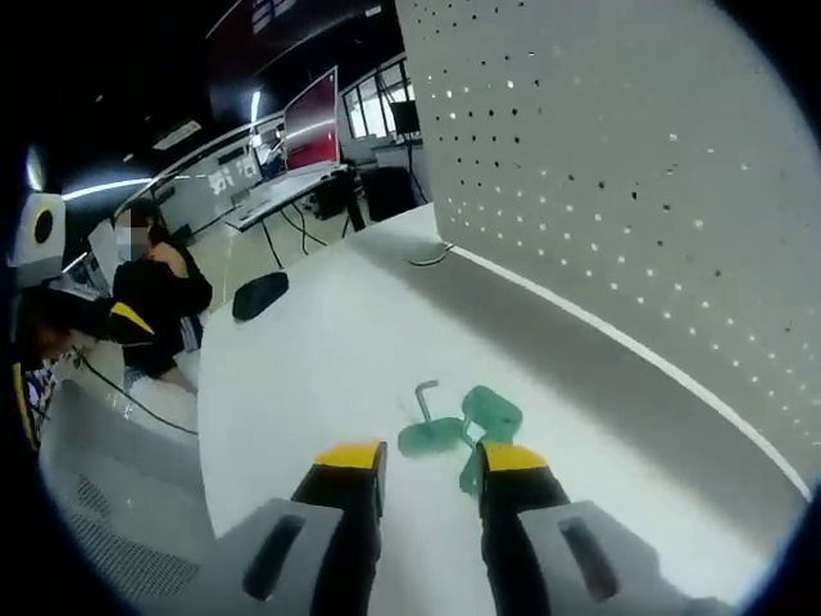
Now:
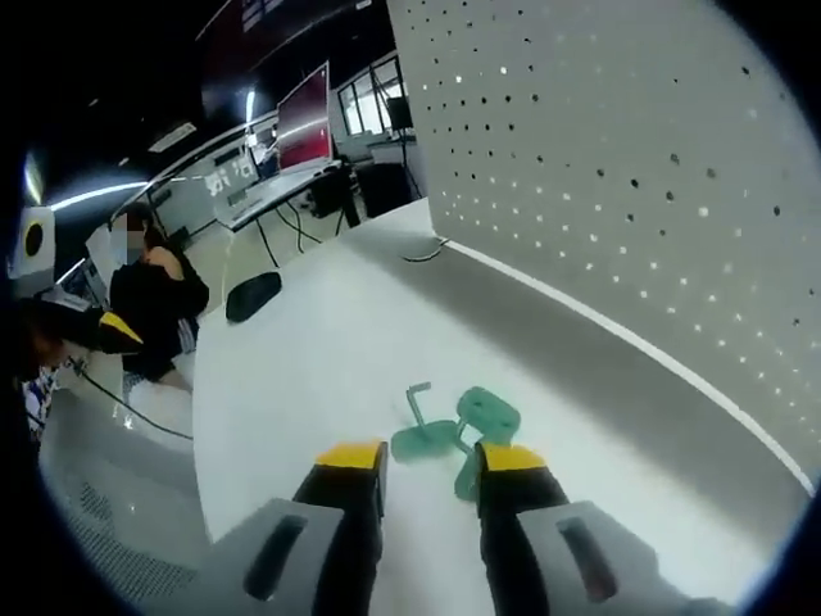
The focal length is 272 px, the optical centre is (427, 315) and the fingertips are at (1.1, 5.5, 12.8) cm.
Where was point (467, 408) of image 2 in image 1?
[472, 406]
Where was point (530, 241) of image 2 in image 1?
[533, 249]
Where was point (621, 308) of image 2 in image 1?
[618, 313]
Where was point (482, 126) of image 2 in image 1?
[489, 137]
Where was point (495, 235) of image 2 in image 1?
[500, 242]
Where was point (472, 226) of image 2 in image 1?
[477, 232]
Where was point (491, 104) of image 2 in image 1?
[498, 116]
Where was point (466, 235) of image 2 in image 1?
[471, 241]
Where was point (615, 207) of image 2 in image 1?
[614, 217]
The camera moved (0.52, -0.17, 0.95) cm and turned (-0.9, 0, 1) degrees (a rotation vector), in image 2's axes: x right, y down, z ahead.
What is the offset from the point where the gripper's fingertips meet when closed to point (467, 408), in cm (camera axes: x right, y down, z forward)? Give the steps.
In image 1: (472, 406)
Lens distortion: small
With the camera's turn undone = (472, 406) rotated by (0.9, 0, -1) degrees = (473, 400)
Disparity in y = 400 − 408 = -8 px, too small to triangulate
Depth by eye ≈ 17.3 cm
Right of the camera ≈ 2.7 cm
Down from the camera ≈ 6.2 cm
From the fingertips = (right, down, depth) − fingertips = (2.7, 6.2, 17.3) − (1.1, 5.5, 12.8) = (1.6, 0.7, 4.5) cm
Between the fingers? no
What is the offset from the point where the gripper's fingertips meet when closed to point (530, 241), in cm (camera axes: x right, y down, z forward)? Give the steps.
In image 1: (533, 249)
Lens distortion: small
With the camera's turn undone = (533, 249) rotated by (0.9, 0, -1) degrees = (532, 243)
Disparity in x = 532 − 530 = 2 px, too small to triangulate
Depth by eye ≈ 23.0 cm
Right of the camera ≈ 9.4 cm
Down from the camera ≈ -6.8 cm
From the fingertips = (right, down, depth) − fingertips = (9.4, -6.8, 23.0) − (1.1, 5.5, 12.8) = (8.3, -12.3, 10.2) cm
Between the fingers? no
